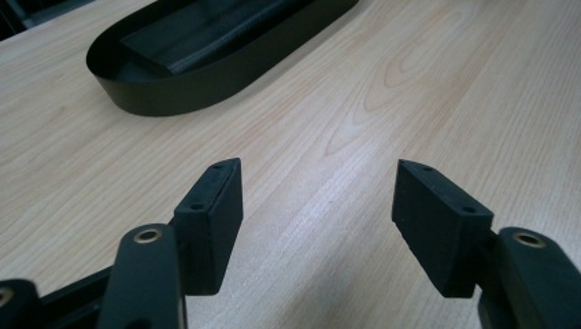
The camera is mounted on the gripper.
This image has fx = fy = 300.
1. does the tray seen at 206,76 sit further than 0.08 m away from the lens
Yes.
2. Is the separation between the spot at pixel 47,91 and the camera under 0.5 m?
Yes.
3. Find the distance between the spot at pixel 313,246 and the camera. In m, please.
About 0.142 m.
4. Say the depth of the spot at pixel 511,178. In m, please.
About 0.150 m.
